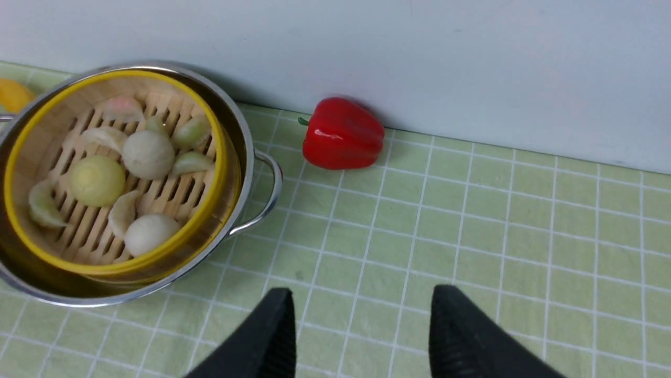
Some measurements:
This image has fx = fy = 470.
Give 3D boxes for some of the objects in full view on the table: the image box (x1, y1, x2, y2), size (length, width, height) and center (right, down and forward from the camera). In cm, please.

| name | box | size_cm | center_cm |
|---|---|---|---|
| red bell pepper | [298, 97, 385, 170] | [8.6, 6.3, 7.1] | [1.0, -5.4, 53.2] |

